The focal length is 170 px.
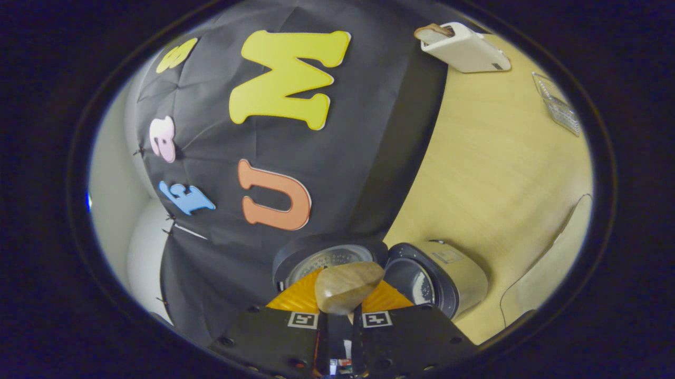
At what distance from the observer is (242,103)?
1.188ft

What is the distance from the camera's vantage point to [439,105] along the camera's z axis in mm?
402

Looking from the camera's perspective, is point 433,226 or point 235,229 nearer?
point 433,226

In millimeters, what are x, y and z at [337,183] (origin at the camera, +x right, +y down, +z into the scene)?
(11, -85, 577)

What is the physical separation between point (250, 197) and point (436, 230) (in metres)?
0.663

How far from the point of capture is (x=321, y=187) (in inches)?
23.17

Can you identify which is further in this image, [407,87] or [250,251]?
[250,251]

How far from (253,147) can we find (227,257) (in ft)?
2.056

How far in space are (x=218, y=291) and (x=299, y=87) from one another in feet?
3.367

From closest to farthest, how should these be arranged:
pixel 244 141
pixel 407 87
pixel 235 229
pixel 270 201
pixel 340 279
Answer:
pixel 340 279, pixel 407 87, pixel 244 141, pixel 270 201, pixel 235 229

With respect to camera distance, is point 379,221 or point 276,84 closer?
point 276,84

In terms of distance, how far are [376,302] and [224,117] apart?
0.603 m

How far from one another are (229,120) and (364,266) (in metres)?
0.567

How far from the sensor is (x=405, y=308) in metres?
0.068

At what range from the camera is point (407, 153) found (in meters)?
0.518

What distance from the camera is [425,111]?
1.363 feet

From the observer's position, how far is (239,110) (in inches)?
14.87

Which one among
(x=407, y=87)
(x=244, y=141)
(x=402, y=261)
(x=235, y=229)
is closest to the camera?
(x=402, y=261)

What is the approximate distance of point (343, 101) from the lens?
39.2cm

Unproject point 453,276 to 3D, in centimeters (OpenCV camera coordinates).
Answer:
(18.0, 12.2, 19.5)

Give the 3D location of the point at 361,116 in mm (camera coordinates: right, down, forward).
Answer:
(75, -284, 422)

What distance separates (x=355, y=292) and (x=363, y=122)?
1.585 feet

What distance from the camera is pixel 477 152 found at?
0.308 metres
